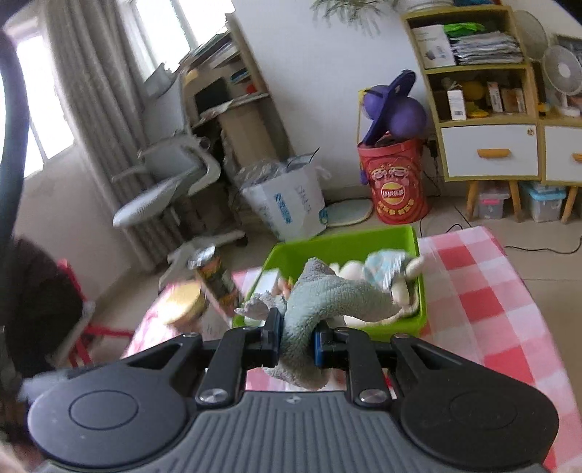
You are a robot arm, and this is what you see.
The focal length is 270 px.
Answer this for the image: the surface at (231, 133) closer to the camera than the surface at (338, 311)? Reply YES or NO.
Answer: NO
Quick check: how far is the surface at (290, 174) from the surface at (377, 441)? Answer in inches.
Answer: 45.4
Distance from the surface at (338, 311) to the surface at (513, 139)? Answer in inches.
Answer: 37.0
The surface at (123, 138) and the surface at (231, 133): distance? Answer in inches.
Answer: 30.8
What's the camera depth reading for the surface at (290, 174)? Answer in inches.
Answer: 44.6
Which sits in front relative to the camera, the surface at (264, 197) or the surface at (377, 441)?
Answer: surface at (377, 441)
